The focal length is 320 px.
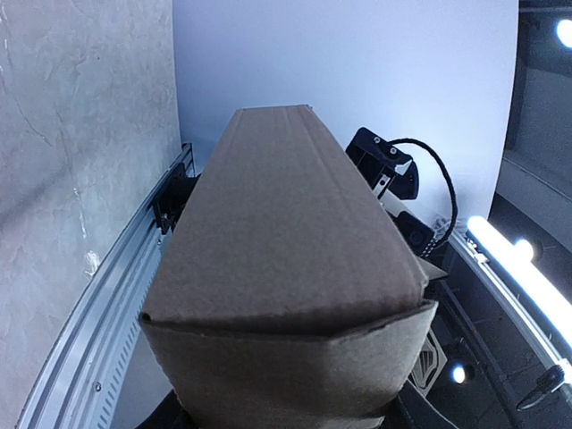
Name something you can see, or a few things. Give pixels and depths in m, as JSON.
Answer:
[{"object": "bright strip light", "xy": [509, 264], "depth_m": 0.621}]

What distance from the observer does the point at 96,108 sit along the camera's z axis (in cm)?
29.3

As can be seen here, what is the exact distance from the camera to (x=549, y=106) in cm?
224.8

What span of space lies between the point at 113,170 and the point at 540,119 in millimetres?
3583

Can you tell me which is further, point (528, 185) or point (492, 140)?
point (528, 185)

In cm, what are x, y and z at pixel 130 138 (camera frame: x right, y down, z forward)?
(-21.6, -10.5, 39.0)

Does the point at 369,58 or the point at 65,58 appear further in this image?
the point at 369,58

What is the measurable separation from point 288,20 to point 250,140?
2.121ft

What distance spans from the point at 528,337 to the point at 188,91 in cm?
94.1

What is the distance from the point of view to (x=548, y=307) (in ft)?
1.569

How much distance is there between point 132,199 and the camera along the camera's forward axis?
40.4 centimetres

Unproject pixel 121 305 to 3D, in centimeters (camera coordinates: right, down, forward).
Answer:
(-20.1, 10.9, 33.8)

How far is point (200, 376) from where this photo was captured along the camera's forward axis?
5.3 cm

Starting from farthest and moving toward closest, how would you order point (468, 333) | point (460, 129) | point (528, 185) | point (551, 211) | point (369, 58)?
1. point (468, 333)
2. point (528, 185)
3. point (551, 211)
4. point (460, 129)
5. point (369, 58)

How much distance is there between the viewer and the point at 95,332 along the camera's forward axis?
27.1 cm

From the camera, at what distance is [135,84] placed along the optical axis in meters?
0.397

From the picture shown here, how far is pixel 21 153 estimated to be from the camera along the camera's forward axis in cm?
17.7

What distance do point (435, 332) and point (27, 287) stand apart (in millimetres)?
4051
